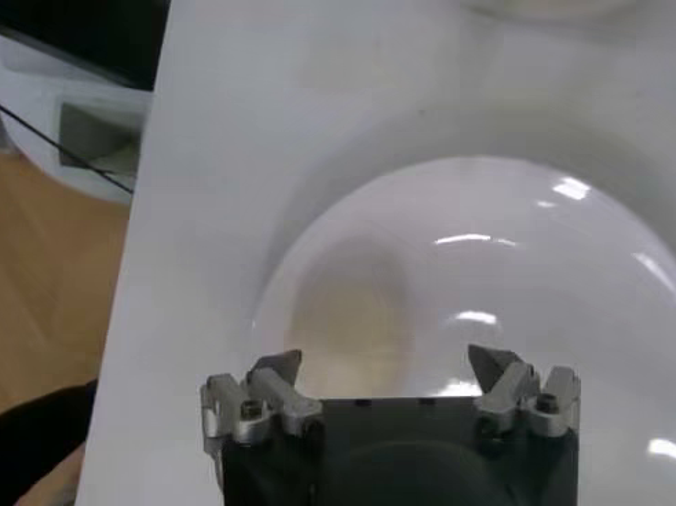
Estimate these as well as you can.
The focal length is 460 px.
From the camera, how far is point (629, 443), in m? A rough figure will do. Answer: 0.29 meters
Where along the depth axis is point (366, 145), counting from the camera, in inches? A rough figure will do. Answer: 13 inches
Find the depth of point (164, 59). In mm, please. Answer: 358 millimeters
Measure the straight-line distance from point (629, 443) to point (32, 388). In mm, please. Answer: 1395 millimeters
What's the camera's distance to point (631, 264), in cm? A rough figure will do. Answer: 29 centimeters
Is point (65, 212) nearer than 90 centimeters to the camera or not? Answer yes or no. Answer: no
